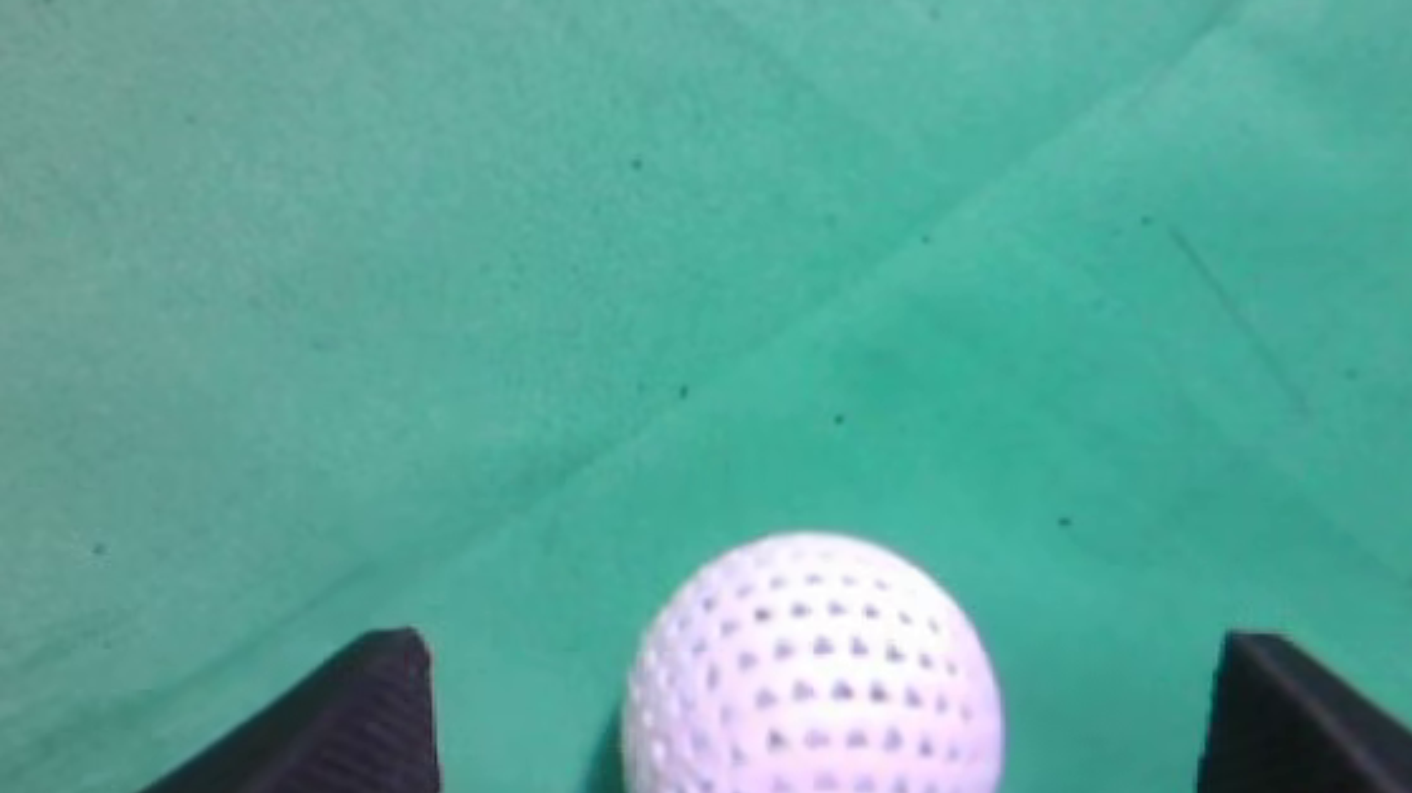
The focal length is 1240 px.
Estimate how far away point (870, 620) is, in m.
0.12
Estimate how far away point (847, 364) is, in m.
0.16
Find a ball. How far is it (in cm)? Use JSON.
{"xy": [812, 731], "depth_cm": 11.4}
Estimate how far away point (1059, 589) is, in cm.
15.9
